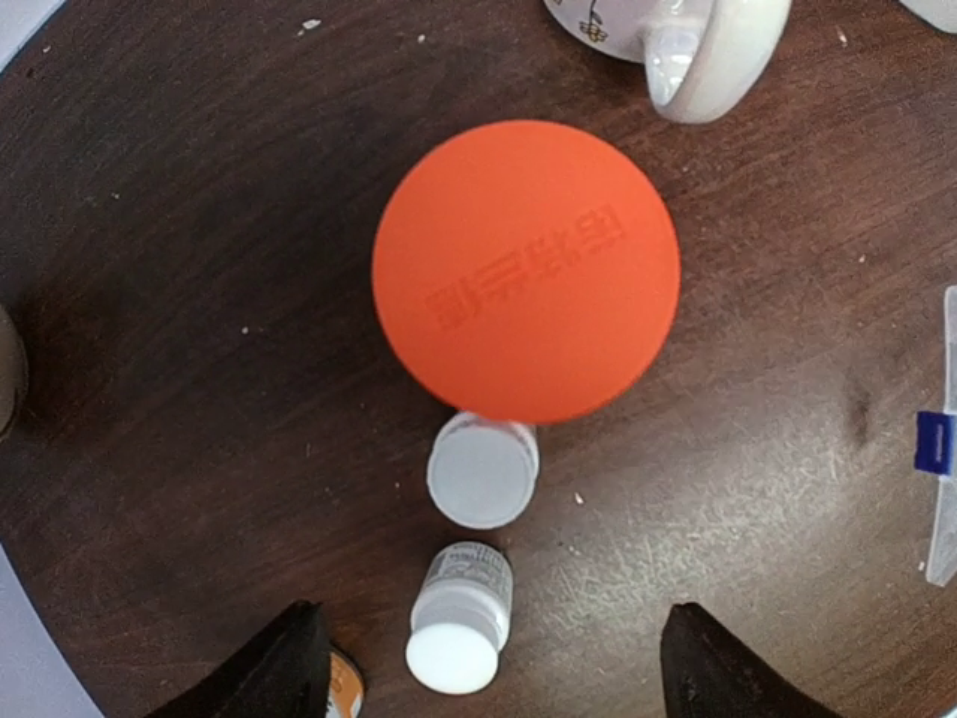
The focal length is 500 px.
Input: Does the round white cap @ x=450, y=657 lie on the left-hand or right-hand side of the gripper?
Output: left
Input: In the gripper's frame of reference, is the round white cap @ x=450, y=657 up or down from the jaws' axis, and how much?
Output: 47 mm down
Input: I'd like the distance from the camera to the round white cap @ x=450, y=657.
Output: 136 mm
